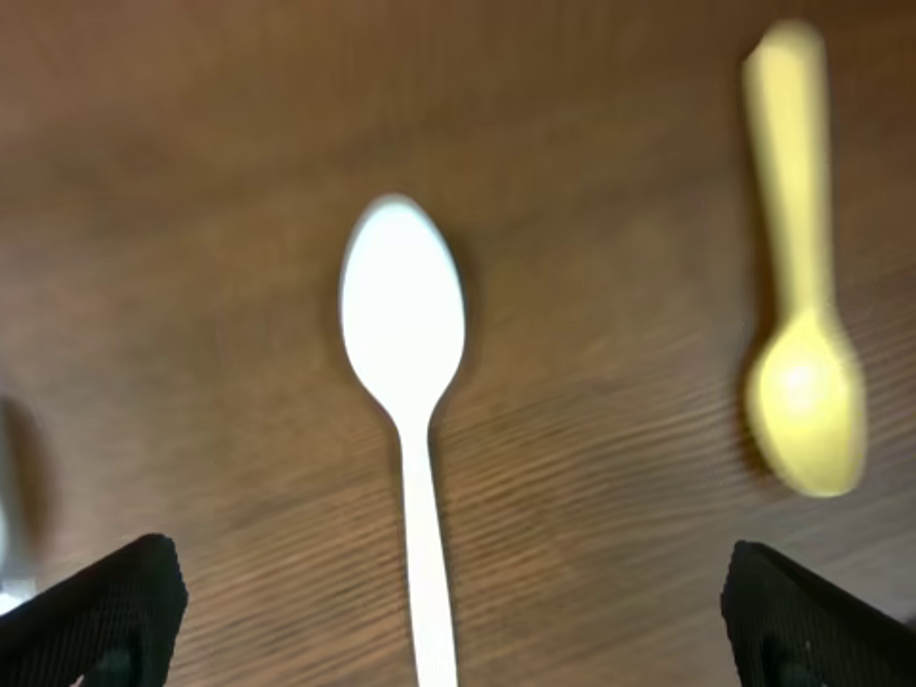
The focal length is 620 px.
If the yellow spoon at (x=810, y=382) tows the white spoon at (x=403, y=327) behind it, which way is the pair heading in the image, right or left?
a) left
b) right
b
Judged from the camera's view, is the sentence 'the yellow spoon at (x=810, y=382) is not on the gripper's left' true or false?
a) false
b) true
b
